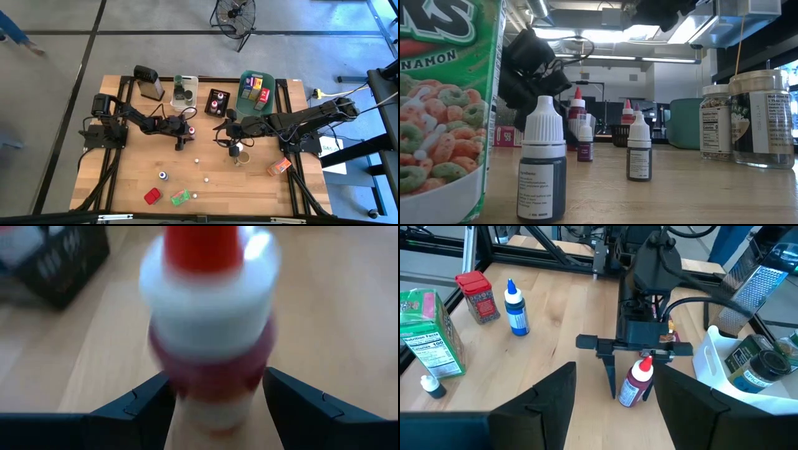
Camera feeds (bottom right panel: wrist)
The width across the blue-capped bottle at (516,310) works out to 33 millimetres.
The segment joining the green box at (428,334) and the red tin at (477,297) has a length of 133 millimetres.
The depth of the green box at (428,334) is 257 millimetres.
